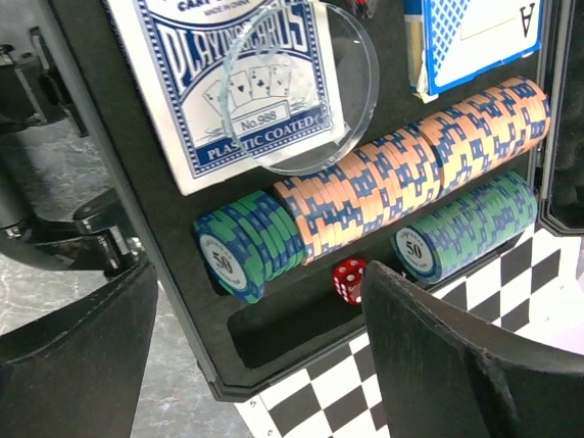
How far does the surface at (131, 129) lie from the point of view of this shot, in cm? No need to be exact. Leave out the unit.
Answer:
14
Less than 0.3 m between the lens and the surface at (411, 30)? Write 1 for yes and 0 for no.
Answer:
1
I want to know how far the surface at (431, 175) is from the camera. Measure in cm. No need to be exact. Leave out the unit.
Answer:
19
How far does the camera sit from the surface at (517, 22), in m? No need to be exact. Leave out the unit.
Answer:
0.19
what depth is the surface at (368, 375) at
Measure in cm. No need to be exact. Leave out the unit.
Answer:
35
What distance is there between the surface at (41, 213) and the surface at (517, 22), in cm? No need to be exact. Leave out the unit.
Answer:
22
